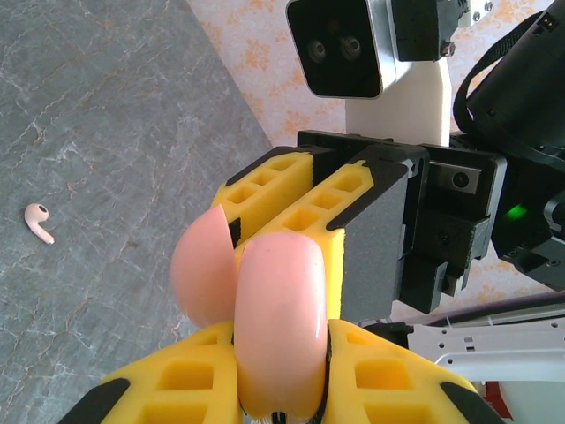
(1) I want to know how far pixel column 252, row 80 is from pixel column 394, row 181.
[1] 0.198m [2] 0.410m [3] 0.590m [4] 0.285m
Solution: 3
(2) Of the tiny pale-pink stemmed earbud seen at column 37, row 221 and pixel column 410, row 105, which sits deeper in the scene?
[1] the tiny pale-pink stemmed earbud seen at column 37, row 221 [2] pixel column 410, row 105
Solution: 1
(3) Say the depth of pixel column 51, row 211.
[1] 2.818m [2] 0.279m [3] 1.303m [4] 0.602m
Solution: 2
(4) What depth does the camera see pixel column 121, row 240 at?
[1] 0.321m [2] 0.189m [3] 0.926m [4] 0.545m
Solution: 1
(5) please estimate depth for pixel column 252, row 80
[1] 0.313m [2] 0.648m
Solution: 2
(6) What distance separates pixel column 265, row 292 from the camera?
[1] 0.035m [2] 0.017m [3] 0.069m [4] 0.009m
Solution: 3
